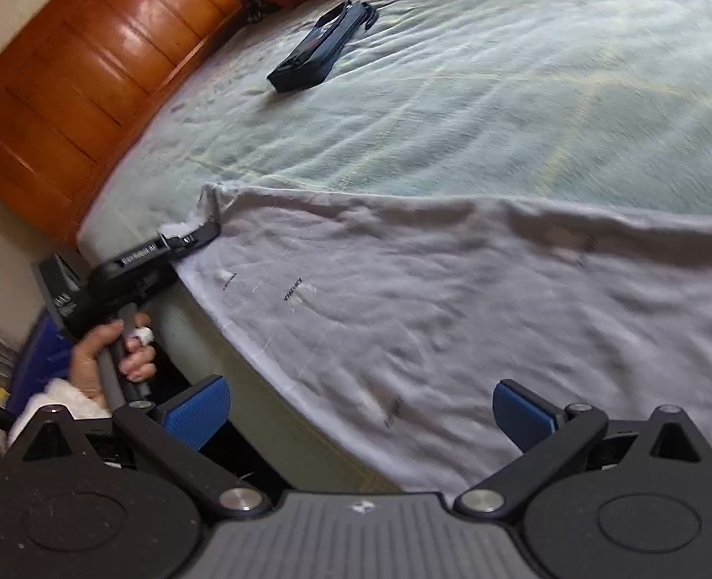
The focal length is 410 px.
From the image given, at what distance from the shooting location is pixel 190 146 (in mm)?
599

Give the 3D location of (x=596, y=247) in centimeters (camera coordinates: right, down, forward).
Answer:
(11.8, -2.1, 17.6)

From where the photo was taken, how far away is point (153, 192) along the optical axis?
1.950ft

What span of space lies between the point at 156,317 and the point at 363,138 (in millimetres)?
274

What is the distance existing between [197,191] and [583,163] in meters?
0.433

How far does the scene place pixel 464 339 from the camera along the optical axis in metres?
0.193

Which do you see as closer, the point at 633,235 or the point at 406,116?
the point at 633,235

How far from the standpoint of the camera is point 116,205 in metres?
0.714

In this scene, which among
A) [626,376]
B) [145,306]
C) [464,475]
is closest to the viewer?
[626,376]

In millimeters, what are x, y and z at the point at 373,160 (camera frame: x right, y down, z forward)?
(14, -103, 315)

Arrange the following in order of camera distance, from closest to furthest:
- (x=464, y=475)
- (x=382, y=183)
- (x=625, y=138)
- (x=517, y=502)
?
1. (x=517, y=502)
2. (x=464, y=475)
3. (x=625, y=138)
4. (x=382, y=183)

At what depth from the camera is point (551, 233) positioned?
0.192 metres

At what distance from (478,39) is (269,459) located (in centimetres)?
41.3

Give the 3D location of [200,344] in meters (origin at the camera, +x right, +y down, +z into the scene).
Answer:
(-0.130, 0.046, 0.323)

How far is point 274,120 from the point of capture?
466mm

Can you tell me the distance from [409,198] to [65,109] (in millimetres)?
1090

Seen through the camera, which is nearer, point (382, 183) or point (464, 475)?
point (464, 475)

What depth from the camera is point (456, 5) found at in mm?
414

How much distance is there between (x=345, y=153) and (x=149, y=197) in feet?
1.343

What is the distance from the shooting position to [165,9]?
921mm

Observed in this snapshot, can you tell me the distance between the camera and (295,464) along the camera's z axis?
0.761 feet

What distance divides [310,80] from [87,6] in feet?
3.122

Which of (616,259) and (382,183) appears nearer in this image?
(616,259)
